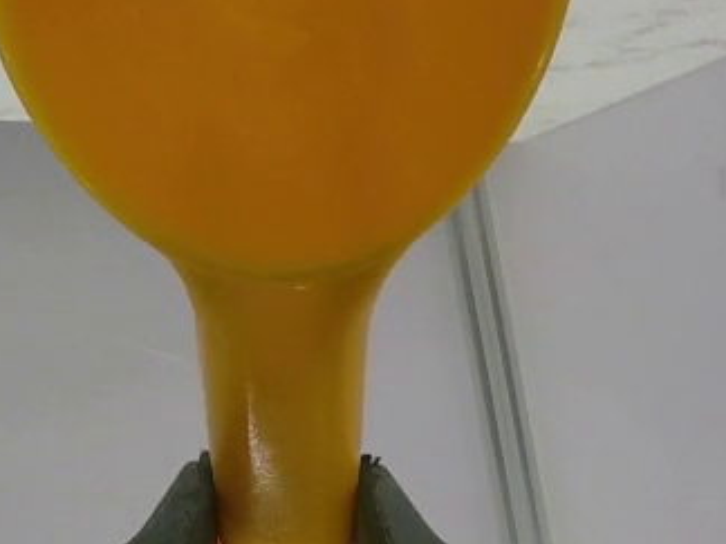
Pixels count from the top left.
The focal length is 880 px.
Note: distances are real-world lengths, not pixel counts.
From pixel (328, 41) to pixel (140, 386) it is 50.1 cm.
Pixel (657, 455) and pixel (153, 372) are 37.6 cm apart.
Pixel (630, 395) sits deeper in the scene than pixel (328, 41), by 59.0 cm.
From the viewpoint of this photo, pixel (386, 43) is 8.7 cm away.
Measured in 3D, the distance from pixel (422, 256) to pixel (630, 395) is 19.9 cm.
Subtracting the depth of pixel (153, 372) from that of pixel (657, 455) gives 9.5 cm.
